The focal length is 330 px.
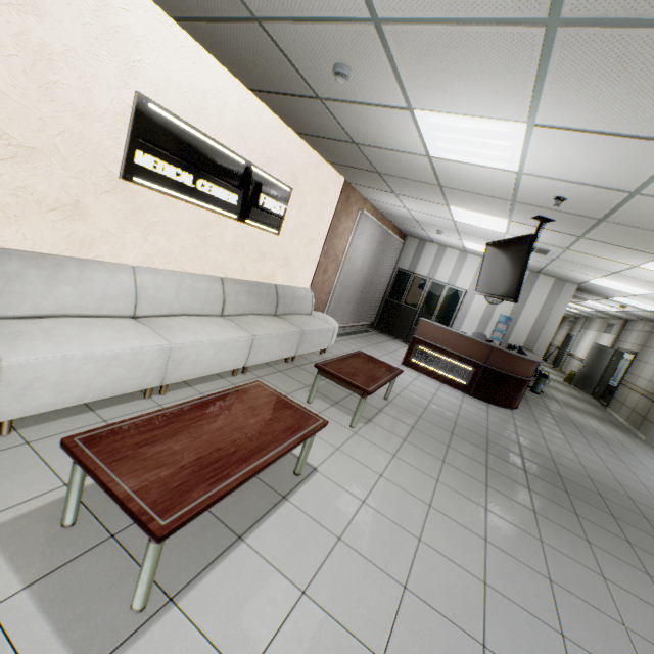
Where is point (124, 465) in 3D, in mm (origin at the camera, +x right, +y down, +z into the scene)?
(-1012, 691, 1632)

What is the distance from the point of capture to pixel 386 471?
130 inches

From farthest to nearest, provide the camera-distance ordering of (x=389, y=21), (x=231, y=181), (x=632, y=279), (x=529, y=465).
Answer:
(x=632, y=279)
(x=529, y=465)
(x=231, y=181)
(x=389, y=21)

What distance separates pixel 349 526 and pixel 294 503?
45 cm

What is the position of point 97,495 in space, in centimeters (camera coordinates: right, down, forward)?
(-142, 104, 203)

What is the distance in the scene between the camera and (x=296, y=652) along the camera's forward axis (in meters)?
1.59

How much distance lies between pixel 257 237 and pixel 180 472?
3768 millimetres

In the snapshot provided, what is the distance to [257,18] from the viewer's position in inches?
96.6

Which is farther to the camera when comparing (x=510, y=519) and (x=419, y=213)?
(x=419, y=213)

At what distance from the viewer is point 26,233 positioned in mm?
2578

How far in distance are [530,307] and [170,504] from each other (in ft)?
34.1

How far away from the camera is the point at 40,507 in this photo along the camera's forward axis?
72.5 inches

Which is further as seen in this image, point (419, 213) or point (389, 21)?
point (419, 213)

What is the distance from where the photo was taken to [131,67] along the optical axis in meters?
2.75

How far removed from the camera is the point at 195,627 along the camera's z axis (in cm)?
155

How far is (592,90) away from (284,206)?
12.2 feet

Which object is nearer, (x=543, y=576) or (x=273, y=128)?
(x=543, y=576)

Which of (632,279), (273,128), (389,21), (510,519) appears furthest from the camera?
(632,279)

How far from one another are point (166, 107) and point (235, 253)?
1844 millimetres

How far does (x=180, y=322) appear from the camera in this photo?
11.7ft

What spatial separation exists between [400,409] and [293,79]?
4.36 meters

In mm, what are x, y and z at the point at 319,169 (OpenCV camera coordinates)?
(-129, -2650, 5488)

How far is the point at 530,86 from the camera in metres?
2.15
